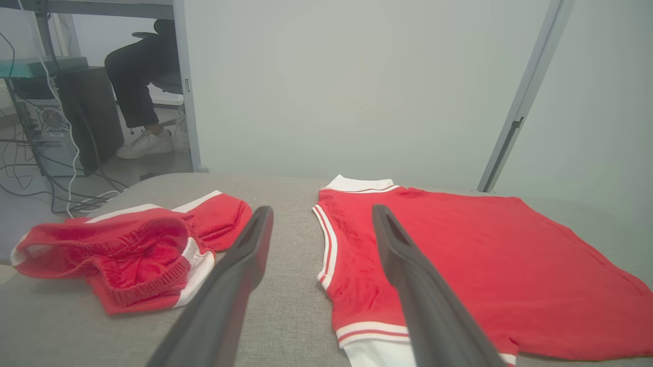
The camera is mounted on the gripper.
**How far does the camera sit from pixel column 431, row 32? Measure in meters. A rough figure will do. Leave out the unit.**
0.66

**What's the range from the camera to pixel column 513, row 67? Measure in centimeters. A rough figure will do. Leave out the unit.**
70

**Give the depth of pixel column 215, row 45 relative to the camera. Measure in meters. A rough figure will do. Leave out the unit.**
0.67

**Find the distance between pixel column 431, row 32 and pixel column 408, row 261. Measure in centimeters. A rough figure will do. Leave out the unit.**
79

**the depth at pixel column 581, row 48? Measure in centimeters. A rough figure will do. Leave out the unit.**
68

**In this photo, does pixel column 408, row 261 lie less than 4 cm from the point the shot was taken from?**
no

